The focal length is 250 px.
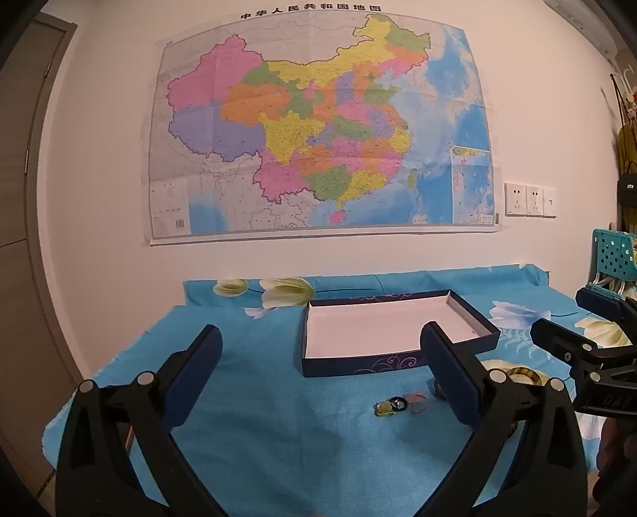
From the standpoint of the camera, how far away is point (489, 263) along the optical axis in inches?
21.36

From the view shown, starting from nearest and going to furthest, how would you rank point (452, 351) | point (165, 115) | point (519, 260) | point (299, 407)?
1. point (452, 351)
2. point (299, 407)
3. point (165, 115)
4. point (519, 260)

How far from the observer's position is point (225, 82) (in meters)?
0.462

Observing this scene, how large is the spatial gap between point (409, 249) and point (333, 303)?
223 mm

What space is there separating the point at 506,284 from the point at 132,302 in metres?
1.098

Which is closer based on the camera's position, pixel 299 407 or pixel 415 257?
pixel 299 407

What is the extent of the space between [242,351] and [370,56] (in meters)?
0.680

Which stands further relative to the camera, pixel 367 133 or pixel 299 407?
pixel 367 133

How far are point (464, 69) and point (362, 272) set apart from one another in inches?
24.58

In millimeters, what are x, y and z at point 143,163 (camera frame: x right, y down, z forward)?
(-480, -258, 515)

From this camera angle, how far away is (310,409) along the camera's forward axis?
241 mm

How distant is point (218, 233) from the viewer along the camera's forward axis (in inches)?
21.72

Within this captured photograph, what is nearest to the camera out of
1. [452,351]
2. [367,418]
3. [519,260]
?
[452,351]

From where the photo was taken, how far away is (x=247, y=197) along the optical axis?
1.739 ft

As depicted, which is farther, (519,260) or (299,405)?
(519,260)

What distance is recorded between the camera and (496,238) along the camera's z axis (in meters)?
0.527

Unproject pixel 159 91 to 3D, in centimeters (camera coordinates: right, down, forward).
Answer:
(-44.9, -46.9, 46.4)

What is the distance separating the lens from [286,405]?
0.808ft

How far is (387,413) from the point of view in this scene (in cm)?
22.1

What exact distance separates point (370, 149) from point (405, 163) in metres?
0.084

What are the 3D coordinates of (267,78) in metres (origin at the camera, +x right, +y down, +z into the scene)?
(-0.122, -0.423, 0.459)

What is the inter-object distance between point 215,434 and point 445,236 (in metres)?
0.584

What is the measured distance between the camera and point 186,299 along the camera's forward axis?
1.857 ft
